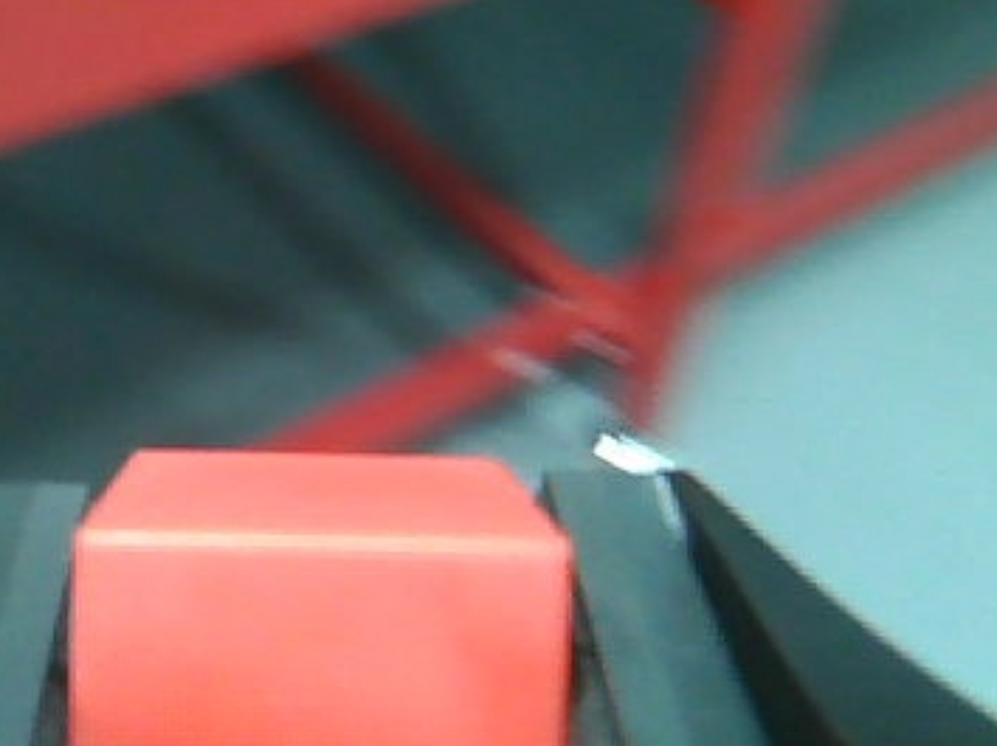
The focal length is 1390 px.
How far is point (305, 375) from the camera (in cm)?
125.2
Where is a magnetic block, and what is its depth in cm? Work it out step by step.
Location: (319, 646)
Edges: (74, 681), (567, 681)
Size in the image = 567 − 74 = 493 px
Real size ≈ 3.4 cm
Depth = focal length × real size / size in the image = 1390 × 3.4 / 493 = 9.6 cm
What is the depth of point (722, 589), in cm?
9.7
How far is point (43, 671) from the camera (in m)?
0.092
